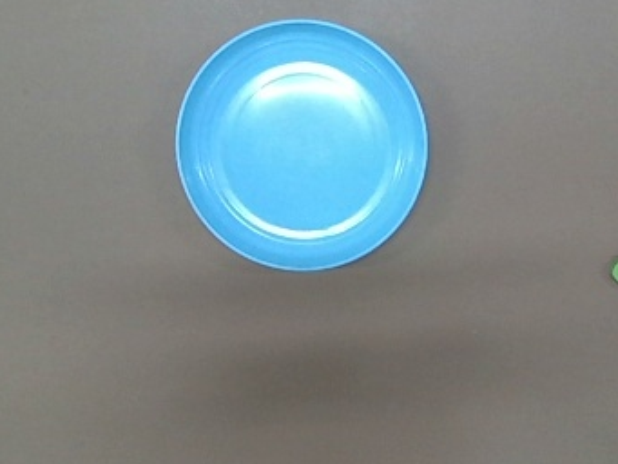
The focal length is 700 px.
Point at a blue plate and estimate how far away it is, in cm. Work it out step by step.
Location: (301, 145)
Endpoints: (176, 145), (428, 145)
Size in the image = 428 - 176 = 252 px
True size ≈ 19.8 cm
Depth = focal length · true size / size in the image = 700 · 19.8 / 252 = 55.0 cm
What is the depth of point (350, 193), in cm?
57.5
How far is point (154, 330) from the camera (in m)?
0.598
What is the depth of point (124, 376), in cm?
60.4
